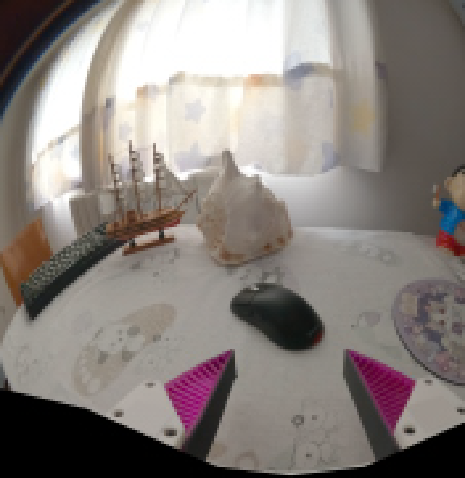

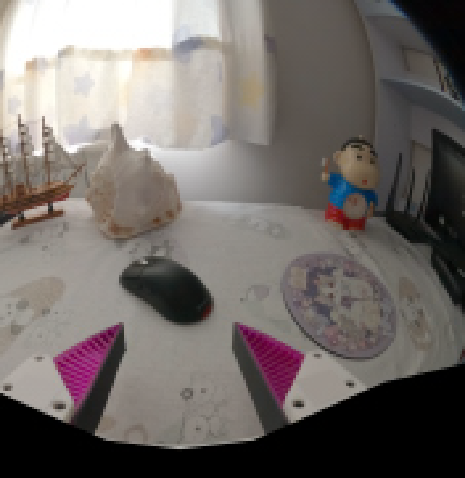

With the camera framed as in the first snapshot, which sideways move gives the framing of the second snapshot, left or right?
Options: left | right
right
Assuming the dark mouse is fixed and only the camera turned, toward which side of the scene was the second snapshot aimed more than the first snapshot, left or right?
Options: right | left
right
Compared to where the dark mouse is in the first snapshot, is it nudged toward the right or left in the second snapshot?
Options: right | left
left
